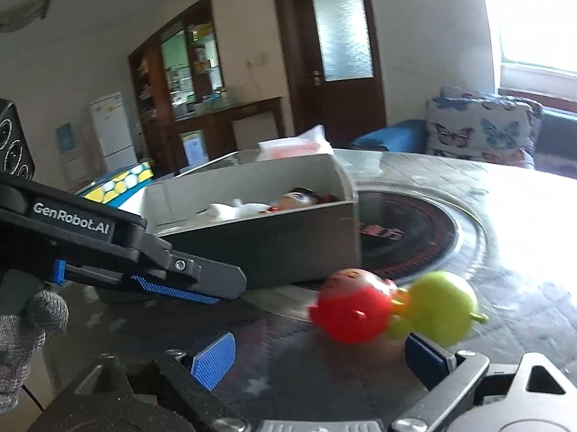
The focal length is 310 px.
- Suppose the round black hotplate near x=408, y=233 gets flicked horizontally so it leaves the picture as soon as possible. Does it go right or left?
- Right.
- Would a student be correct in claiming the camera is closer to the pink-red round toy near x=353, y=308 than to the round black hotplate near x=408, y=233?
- Yes.
